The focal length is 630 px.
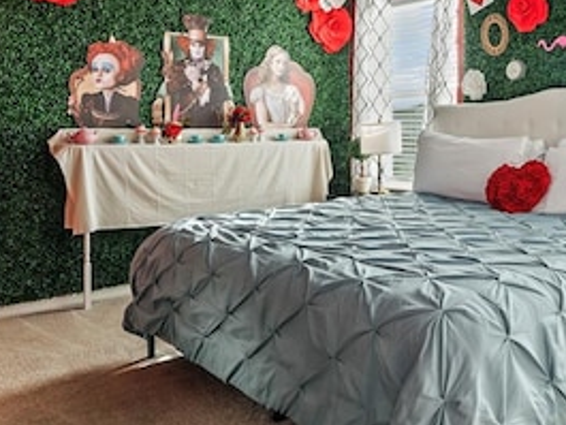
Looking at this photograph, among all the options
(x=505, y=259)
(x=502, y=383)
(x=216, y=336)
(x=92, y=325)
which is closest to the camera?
(x=502, y=383)

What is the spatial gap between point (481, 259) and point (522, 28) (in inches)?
95.7

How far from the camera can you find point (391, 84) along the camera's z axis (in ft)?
16.6

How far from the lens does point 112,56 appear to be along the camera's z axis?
4.42m

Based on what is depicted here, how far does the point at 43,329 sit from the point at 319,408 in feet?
8.22

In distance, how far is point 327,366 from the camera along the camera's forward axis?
186cm

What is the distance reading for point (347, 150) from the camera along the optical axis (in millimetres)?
5473

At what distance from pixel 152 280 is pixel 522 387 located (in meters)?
1.75

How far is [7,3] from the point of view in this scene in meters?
4.07

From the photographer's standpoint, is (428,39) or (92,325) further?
(428,39)

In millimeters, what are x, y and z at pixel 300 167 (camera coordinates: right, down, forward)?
(157, -354, 4859)

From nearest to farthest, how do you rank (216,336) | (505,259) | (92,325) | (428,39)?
(505,259) → (216,336) → (92,325) → (428,39)

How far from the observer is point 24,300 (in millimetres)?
4349

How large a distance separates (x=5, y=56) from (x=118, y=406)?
94.9 inches

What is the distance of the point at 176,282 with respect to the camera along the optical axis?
8.95 ft

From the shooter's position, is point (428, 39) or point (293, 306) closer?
point (293, 306)

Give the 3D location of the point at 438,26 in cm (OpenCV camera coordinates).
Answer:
(116, -138, 442)

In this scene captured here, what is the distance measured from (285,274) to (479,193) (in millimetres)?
1732

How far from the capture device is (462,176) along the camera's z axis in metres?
3.55

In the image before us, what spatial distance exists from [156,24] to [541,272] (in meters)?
3.49

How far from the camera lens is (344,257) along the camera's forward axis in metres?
2.15

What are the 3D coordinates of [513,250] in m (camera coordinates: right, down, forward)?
(0.83, 0.14, 2.16)

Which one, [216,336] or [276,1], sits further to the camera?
[276,1]
